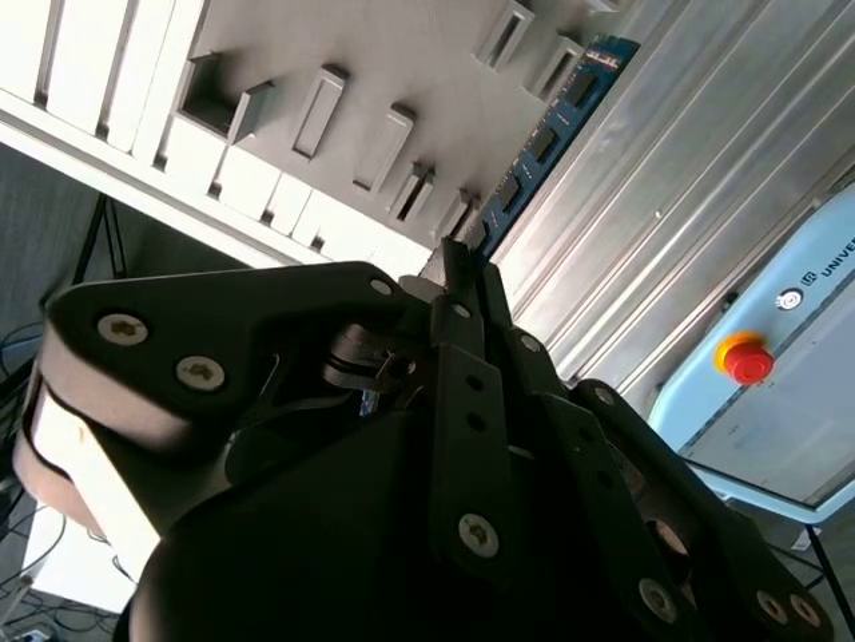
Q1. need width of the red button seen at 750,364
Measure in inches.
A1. 1 inch

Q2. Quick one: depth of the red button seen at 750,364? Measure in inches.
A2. 14 inches

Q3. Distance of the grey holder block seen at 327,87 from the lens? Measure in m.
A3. 0.32 meters

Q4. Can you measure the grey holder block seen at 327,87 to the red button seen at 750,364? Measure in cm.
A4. 33 centimeters

